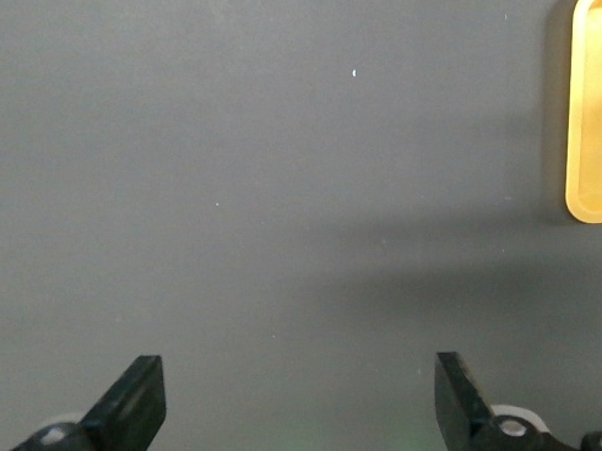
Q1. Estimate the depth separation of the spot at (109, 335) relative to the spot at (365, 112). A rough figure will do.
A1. 8 centimetres

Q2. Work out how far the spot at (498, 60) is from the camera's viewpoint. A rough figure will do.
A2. 51 centimetres

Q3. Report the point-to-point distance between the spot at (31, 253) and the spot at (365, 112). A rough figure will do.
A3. 43 centimetres

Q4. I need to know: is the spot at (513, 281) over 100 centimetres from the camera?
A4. Nope

